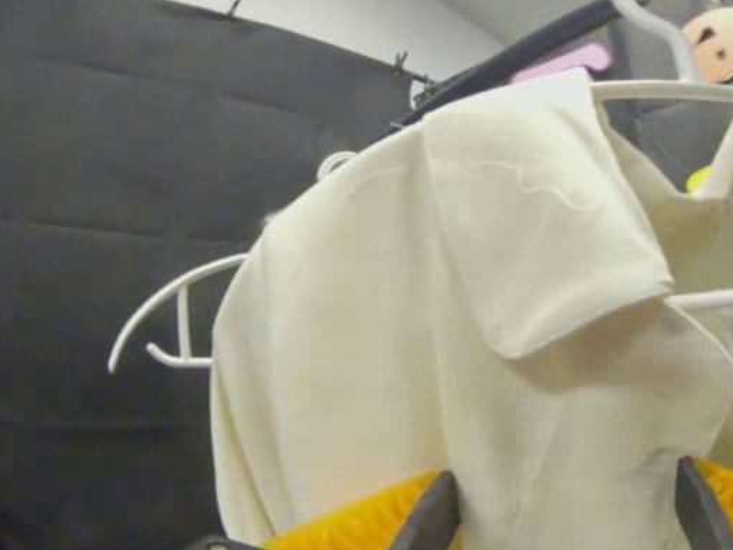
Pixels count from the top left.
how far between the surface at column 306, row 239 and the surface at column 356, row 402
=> 6.7 cm.
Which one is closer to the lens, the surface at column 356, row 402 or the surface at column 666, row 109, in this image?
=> The surface at column 356, row 402.
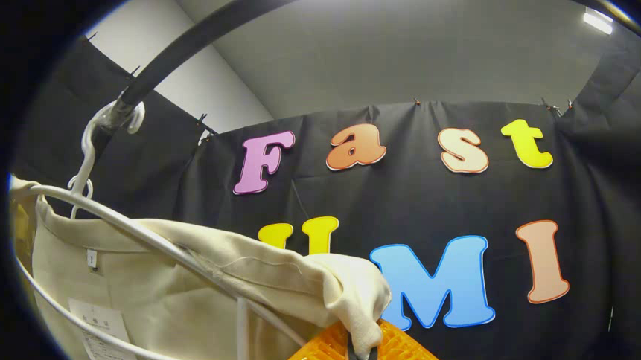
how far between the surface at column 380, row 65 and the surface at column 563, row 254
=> 236.0 cm.
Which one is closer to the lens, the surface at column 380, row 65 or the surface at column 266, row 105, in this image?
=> The surface at column 380, row 65.
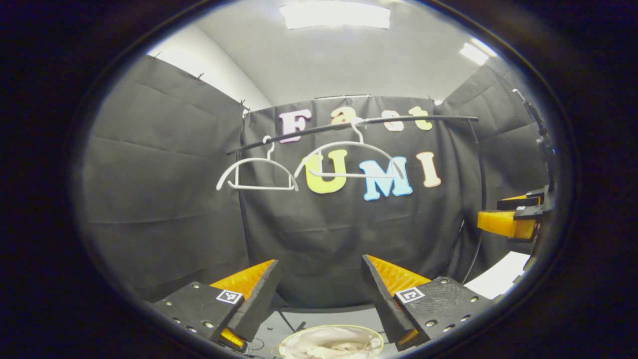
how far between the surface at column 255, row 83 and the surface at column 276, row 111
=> 183.3 cm.
